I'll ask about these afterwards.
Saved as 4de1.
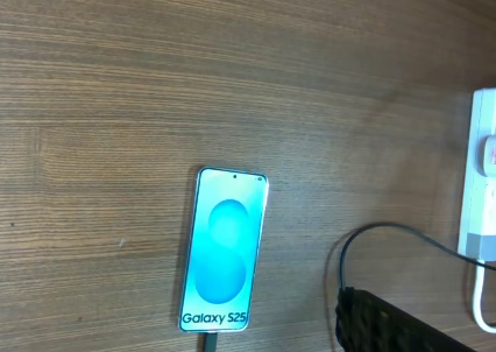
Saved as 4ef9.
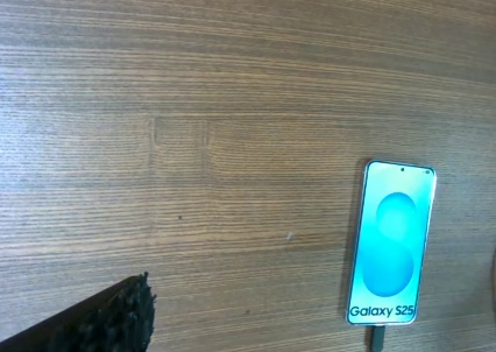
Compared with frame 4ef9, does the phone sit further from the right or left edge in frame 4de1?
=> right
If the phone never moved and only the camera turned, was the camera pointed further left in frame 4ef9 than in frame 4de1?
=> yes
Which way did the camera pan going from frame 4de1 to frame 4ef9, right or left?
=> left
